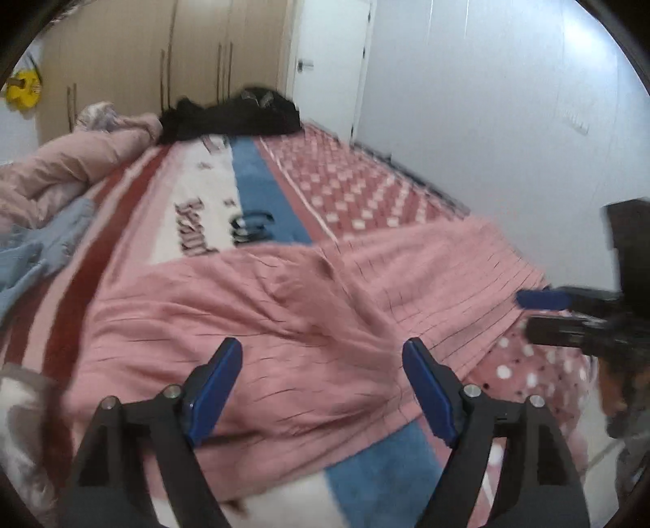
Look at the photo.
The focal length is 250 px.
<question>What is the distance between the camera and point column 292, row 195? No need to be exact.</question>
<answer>42 centimeters from the camera.</answer>
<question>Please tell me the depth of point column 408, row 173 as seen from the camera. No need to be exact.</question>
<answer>It's roughly 203 centimeters from the lens.</answer>
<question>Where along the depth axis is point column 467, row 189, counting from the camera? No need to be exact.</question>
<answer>About 151 centimeters.</answer>
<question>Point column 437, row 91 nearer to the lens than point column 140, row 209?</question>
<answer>no</answer>
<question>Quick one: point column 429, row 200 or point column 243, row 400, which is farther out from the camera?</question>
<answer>Point column 429, row 200 is more distant.</answer>
